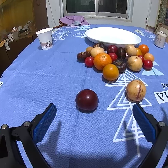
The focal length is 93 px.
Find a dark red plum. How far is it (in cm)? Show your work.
Position in the image: (86, 99)
Edge pixels: (75, 98), (98, 101)
Apparent span = sqrt((98 - 75)^2 + (101 - 98)^2) = 23 px
Physical span ≈ 3.8 cm
Distance = focal length * physical span / apparent span = 93 * 3.8 / 23 = 15.4 cm
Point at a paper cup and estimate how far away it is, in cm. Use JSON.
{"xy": [45, 38], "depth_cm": 31.1}
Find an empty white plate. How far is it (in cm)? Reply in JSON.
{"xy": [112, 36], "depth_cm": 42.8}
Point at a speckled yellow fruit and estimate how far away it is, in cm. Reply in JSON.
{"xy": [136, 90], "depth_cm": 15.9}
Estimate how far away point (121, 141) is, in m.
0.116
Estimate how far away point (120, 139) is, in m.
0.118
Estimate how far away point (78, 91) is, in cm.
19.4
